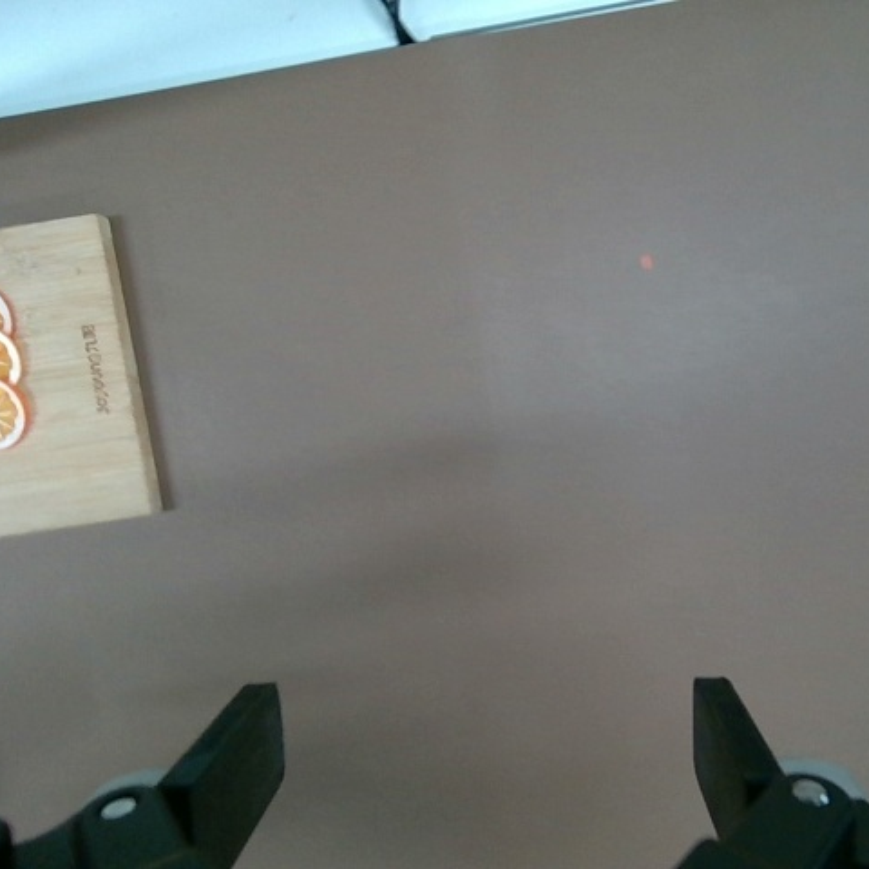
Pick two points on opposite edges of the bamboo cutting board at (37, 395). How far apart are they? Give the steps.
Actual size ≈ 24.1 cm
Edges: (12, 228), (57, 527)
Apparent size = √((57 − 12)² + (527 − 228)²) = 302 px
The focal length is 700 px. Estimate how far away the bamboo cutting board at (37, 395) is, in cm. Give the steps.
Distance from the camera = focal length × actual size ÷ apparent size = 700 × 24.1 ÷ 302 = 55.9 cm
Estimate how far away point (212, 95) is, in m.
0.551
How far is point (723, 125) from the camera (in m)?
0.542
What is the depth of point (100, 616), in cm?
58.6
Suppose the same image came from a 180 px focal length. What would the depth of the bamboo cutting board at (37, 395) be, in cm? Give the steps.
Distance from the camera = focal length × actual size ÷ apparent size = 180 × 24.1 ÷ 302 = 14.4 cm
